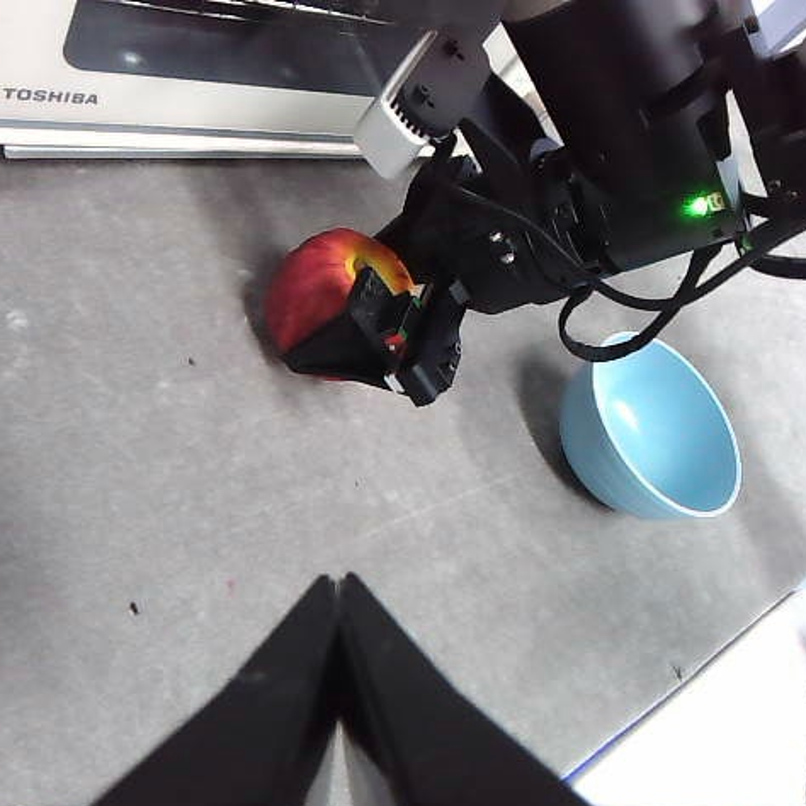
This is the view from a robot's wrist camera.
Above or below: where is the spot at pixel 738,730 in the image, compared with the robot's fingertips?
Below.

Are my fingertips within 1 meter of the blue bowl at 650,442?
Yes.

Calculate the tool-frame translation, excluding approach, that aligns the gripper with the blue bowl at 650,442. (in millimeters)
Right: 206 millimeters, then down: 131 millimeters.

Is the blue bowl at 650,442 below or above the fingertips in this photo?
Above.

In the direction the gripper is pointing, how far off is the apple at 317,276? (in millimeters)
Roughly 259 millimeters.

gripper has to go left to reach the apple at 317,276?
Yes.

